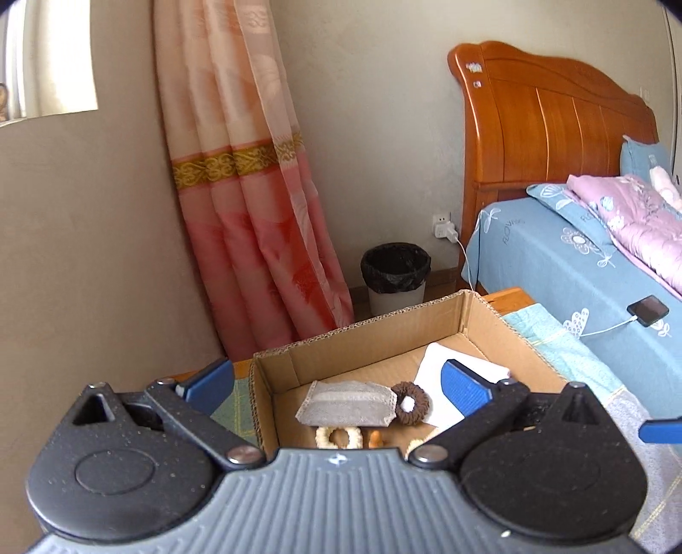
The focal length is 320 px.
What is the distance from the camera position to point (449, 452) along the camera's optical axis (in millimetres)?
60

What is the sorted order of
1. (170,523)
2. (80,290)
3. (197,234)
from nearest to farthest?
(170,523) → (80,290) → (197,234)

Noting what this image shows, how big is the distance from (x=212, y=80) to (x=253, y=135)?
0.517 ft

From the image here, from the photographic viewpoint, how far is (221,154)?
598 mm

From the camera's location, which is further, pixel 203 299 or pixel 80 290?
pixel 203 299

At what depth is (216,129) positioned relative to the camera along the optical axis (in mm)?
573

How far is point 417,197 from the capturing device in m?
1.201

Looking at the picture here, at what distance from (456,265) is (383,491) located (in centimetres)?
144.6

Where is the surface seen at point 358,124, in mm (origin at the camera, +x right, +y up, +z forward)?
(71, 562, 1009)

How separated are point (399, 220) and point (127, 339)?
108.3 centimetres

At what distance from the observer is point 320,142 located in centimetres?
101.0

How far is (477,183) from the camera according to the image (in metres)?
1.018

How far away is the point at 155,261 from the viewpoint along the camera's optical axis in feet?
1.573

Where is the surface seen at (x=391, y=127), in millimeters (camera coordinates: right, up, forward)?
(191, 572, 1036)

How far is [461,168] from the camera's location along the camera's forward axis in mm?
1172

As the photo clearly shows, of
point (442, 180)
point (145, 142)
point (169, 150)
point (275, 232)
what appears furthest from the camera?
point (442, 180)

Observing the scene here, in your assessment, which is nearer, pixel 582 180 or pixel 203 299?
pixel 203 299

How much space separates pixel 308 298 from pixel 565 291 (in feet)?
2.286

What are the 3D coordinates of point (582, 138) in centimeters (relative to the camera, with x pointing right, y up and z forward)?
(111.1, 67.2, 100.8)

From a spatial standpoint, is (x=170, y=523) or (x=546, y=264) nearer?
(x=170, y=523)

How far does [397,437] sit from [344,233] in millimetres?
987

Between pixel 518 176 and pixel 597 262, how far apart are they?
1.609 feet

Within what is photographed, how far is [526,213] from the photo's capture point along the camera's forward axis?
955mm
